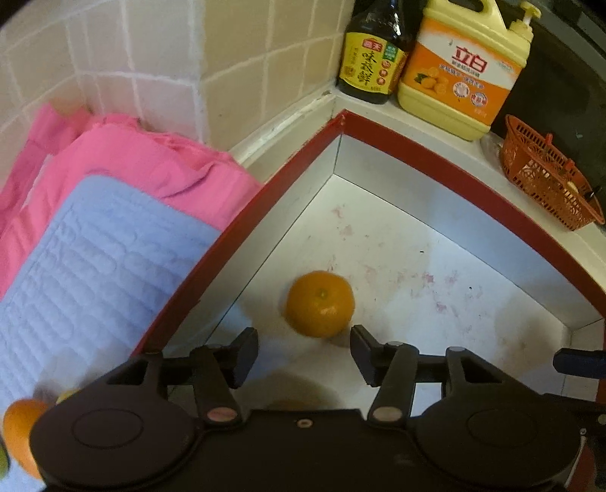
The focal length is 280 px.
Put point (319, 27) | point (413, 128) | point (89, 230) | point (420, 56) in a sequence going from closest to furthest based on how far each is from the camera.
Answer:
point (89, 230) < point (319, 27) < point (420, 56) < point (413, 128)

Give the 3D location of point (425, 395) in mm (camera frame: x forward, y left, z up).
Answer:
(152, -76, -84)

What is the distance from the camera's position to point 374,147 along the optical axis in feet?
0.611

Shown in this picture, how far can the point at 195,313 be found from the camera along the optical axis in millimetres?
131

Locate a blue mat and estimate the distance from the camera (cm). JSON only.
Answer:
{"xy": [95, 265], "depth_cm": 17.3}

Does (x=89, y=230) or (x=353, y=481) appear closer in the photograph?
(x=353, y=481)

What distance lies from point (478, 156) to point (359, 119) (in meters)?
0.261

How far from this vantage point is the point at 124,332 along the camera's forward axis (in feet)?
0.514

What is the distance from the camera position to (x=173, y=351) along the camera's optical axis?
0.125 m

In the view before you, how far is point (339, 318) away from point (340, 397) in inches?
1.99

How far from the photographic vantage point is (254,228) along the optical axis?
0.489 feet

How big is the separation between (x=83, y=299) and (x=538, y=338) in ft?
1.224

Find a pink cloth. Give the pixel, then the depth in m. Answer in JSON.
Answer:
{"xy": [152, 163], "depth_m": 0.175}

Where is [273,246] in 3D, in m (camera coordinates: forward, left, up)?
(0.189, 0.021, 0.011)

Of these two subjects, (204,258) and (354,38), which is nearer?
(204,258)

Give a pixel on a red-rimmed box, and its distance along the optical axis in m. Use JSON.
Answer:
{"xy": [455, 178], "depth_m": 0.168}

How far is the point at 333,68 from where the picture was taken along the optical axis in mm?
313

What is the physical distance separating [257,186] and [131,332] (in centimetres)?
13.5

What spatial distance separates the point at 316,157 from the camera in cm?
17.6

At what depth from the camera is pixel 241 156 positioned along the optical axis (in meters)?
0.233
